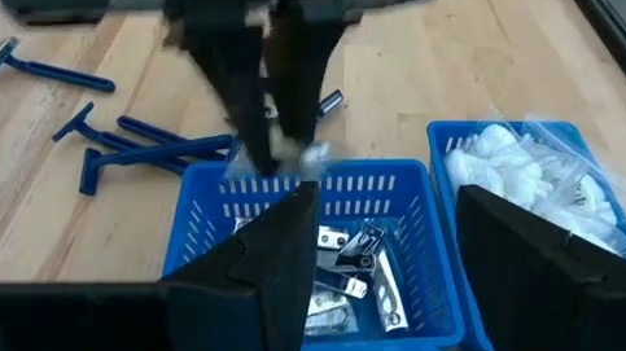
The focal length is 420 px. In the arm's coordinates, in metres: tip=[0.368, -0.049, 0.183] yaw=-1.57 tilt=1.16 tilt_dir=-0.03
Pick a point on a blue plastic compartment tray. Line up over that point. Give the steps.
Blue plastic compartment tray: pixel (377, 189)
Going straight down, the gripper lands: below the picture
Error right in the picture ≈ 0.020 m
Error up in the picture ≈ 0.110 m
Picture right, in the arm's axes = (cos(yaw), sin(yaw)) = (cos(-1.57), sin(-1.57)) = (0.001, -1.000)
Picture up, in the arm's axes = (-sin(yaw), cos(yaw)) = (1.000, 0.001)
Move = error right × picture right + error up × picture up = 0.020 × (0.001, -1.000) + 0.110 × (1.000, 0.001) = (0.110, -0.020) m
Goal = tip + move = (0.368, -0.049) + (0.110, -0.020) = (0.478, -0.069) m
Distance to move = √(0.110² + (-0.020)²) = 0.112 m
Lined up to begin with (within 0.02 m)? 0.112 ≥ 0.02, so no
